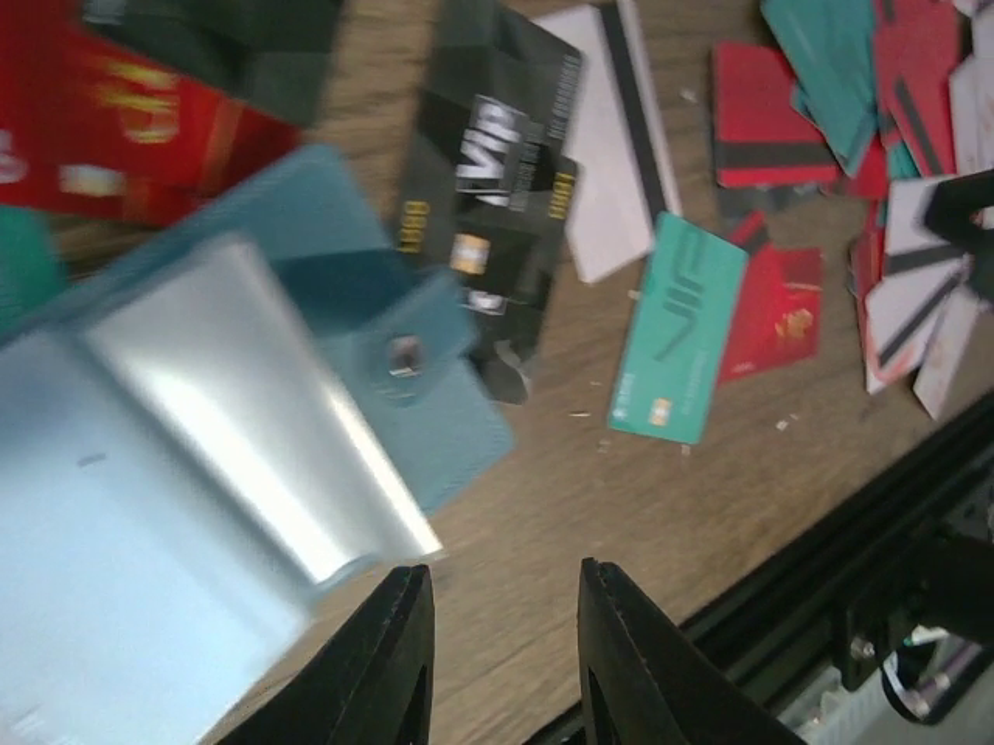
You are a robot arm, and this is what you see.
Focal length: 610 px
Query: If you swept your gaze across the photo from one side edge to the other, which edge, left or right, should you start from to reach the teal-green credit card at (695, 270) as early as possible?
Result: Right
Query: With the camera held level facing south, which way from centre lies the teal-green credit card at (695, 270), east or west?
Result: West
